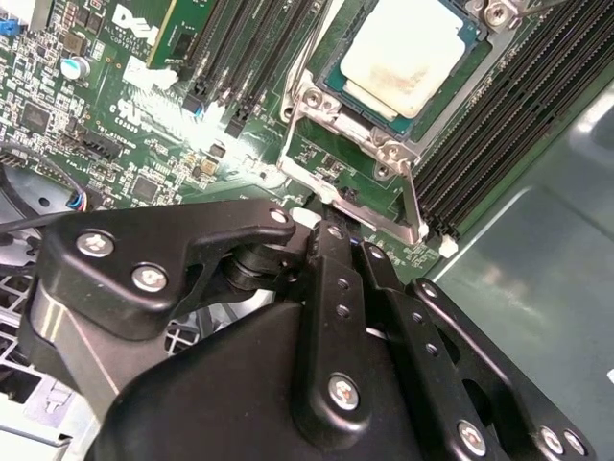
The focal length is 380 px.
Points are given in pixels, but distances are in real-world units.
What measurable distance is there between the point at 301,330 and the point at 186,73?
0.436ft

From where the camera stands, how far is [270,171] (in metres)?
0.195

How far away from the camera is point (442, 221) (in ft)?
0.661

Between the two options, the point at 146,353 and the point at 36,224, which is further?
the point at 36,224

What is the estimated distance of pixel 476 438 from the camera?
0.065m

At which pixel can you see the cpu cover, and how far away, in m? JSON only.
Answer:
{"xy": [318, 101], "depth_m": 0.170}

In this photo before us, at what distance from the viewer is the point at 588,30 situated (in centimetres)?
16.3

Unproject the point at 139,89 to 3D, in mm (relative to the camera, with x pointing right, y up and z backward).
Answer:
(-76, 64, -174)

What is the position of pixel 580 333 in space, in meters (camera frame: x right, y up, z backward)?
(0.100, -0.038, -0.137)

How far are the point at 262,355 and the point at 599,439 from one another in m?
0.119

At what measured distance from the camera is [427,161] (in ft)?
0.628

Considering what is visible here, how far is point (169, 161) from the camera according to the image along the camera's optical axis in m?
0.192

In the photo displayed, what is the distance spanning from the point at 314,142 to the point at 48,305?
0.142 m

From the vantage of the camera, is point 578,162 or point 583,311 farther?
point 578,162

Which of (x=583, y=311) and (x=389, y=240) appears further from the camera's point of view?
(x=389, y=240)

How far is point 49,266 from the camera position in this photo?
0.065 meters

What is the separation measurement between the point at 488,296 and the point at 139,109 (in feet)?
0.621

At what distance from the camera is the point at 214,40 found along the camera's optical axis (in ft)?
0.529
